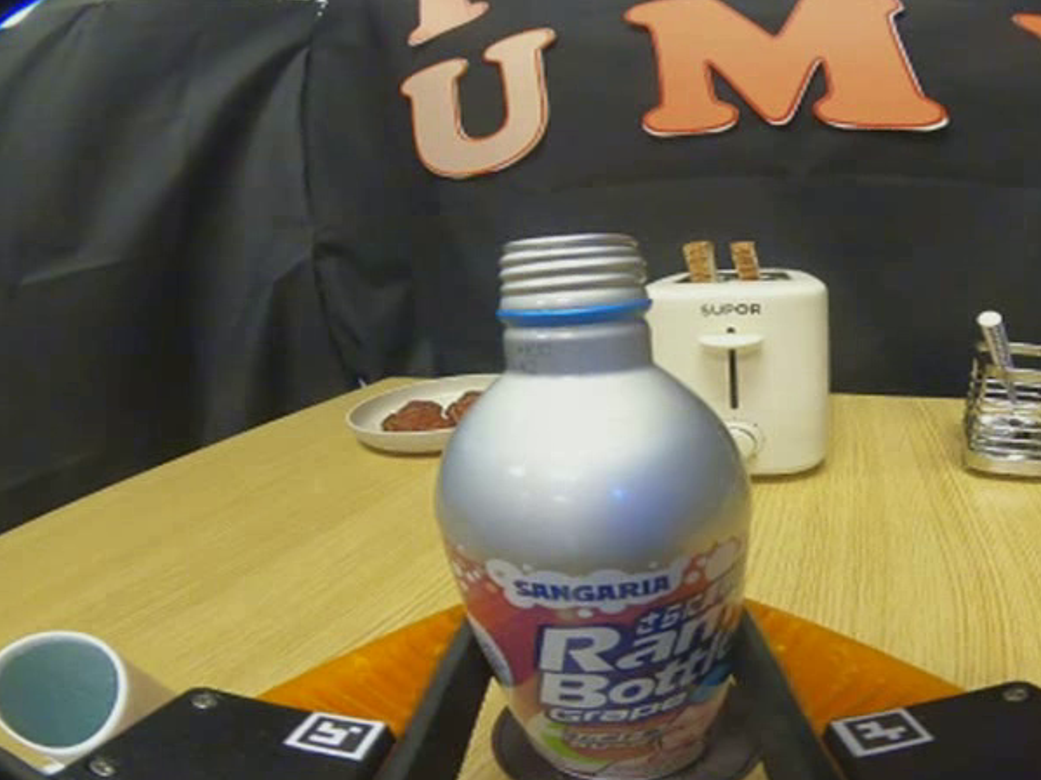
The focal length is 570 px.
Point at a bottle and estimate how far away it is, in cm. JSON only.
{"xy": [590, 502], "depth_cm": 9.1}
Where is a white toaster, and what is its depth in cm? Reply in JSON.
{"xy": [737, 329], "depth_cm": 38.8}
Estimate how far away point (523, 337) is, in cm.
10.0
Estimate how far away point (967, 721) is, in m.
0.067
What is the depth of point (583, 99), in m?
0.649
